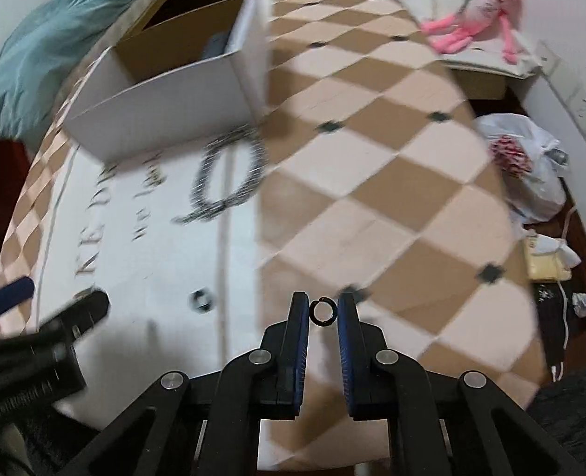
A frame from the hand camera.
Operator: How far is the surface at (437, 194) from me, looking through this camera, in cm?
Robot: That's 16.2 cm.
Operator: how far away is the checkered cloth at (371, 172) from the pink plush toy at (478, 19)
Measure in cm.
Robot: Around 76.4 cm, point to point.
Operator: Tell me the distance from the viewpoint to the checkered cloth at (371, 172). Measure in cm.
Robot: Estimated at 17.7 cm.
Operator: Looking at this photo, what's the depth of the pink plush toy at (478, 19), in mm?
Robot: That's 479 mm.
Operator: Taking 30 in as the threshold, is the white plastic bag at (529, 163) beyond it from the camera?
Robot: no
